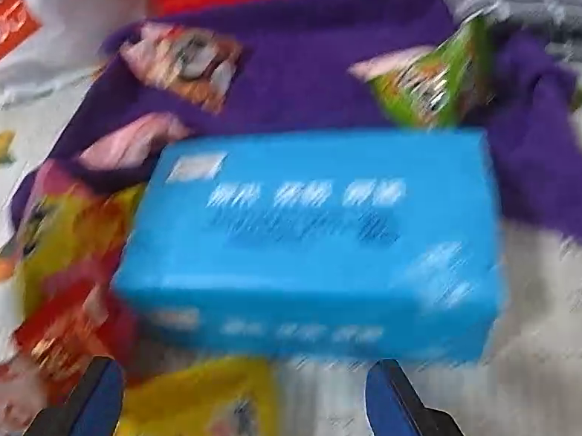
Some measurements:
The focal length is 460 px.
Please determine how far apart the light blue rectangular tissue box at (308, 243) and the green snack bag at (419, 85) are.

approx. 13.2 centimeters

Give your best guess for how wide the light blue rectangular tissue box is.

approx. 9.7 centimeters

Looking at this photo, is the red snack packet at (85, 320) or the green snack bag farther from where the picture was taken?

the green snack bag

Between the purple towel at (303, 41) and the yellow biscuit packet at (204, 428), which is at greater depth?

the purple towel

